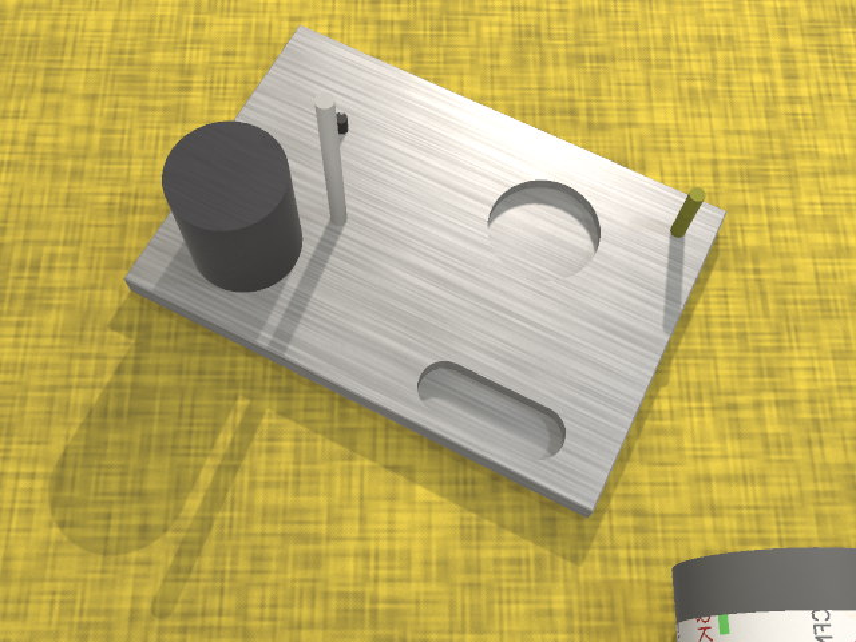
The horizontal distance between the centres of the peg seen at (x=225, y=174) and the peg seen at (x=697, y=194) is 0.143 m.
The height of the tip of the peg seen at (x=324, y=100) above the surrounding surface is 0.067 m.
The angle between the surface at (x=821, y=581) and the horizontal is 2 deg.
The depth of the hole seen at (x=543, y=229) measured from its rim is 0.005 m.
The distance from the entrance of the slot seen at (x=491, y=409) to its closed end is 0.007 m.
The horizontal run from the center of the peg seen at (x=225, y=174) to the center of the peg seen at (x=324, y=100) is 0.031 m.
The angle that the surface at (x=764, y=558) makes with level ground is 29 deg.
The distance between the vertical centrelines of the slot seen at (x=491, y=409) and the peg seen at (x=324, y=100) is 0.082 m.
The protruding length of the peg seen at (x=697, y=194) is 0.025 m.
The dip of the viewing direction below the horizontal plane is 67 deg.
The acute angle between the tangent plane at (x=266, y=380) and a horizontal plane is 0 deg.
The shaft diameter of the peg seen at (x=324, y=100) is 0.006 m.
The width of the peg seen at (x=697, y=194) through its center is 0.005 m.
